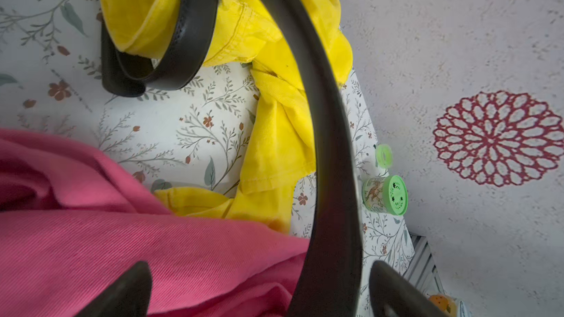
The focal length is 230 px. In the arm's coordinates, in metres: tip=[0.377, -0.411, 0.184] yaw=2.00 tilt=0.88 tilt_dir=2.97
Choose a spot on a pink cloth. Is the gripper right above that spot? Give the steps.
Pink cloth: pixel (57, 220)
Going straight down, the gripper lands at: (189, 238)
Gap right in the picture ~ -0.080 m
Gap up in the picture ~ 0.016 m
Picture right, in the arm's axes = (cos(yaw), sin(yaw)) = (cos(2.00), sin(2.00)) = (-0.416, 0.909)
Picture up, in the arm's axes = (-sin(yaw), cos(yaw)) = (-0.909, -0.416)
Move = gap right * picture right + gap up * picture up = -0.080 * (-0.416, 0.909) + 0.016 * (-0.909, -0.416) = (0.019, -0.079) m
New position = tip + move = (0.377, -0.411) + (0.019, -0.079) = (0.396, -0.490) m
Length of the move = sqrt(0.019**2 + (-0.079)**2) = 0.081 m
Lined up (within 0.02 m)? 0.081 >= 0.02, so no
